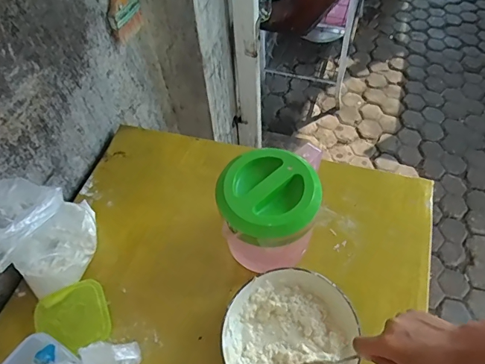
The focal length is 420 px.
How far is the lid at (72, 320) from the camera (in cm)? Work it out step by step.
Edges: (35, 331), (107, 301)
Actual span ≈ 11.0 cm
Apparent span = √((107 - 35)² + (331 - 301)²) = 78 px
Depth = focal length × actual span / apparent span = 420 × 11.0 / 78 = 59.2 cm
